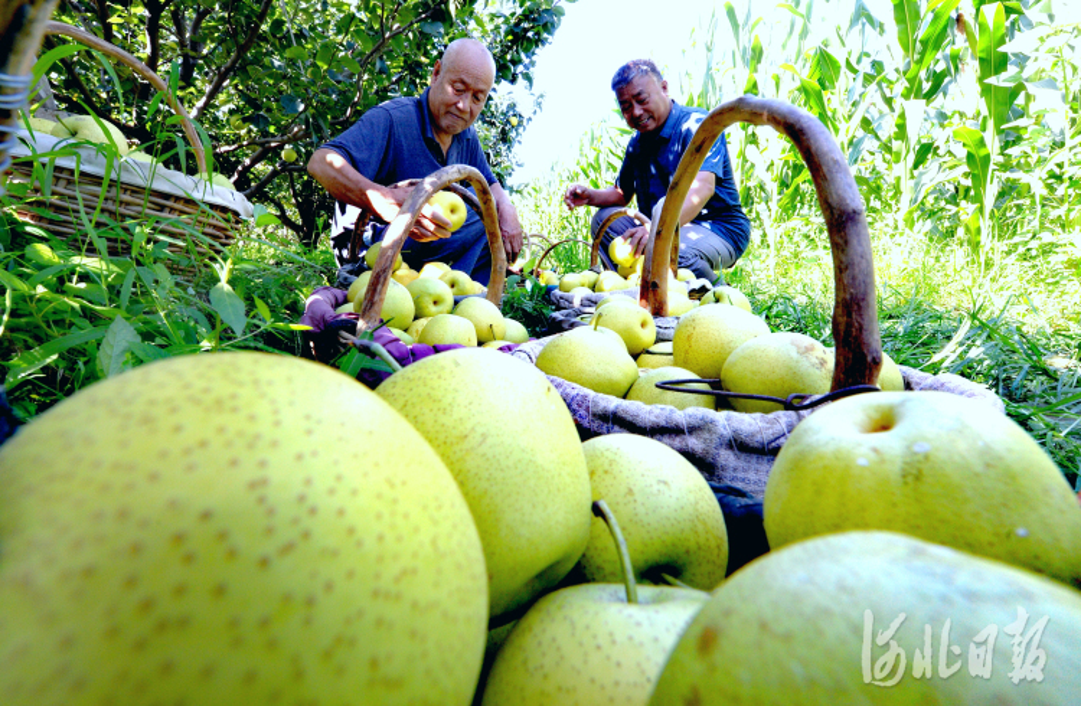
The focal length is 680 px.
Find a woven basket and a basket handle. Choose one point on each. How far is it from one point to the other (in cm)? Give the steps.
Woven basket: at (121, 195), depth ≈ 114.7 cm
Basket handle: at (832, 208), depth ≈ 75.5 cm
Gap across the image ≈ 104.3 cm
Depth gap = 114.7 − 75.5 = 39.2 cm
Total distance = √(gap across the image² + depth gap²) = √(104.3² + 39.2²) = 111.4 cm
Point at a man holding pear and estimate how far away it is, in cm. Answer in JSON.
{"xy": [415, 157], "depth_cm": 222.6}
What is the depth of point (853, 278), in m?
0.721
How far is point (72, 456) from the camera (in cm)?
33.1
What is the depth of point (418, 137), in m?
2.217
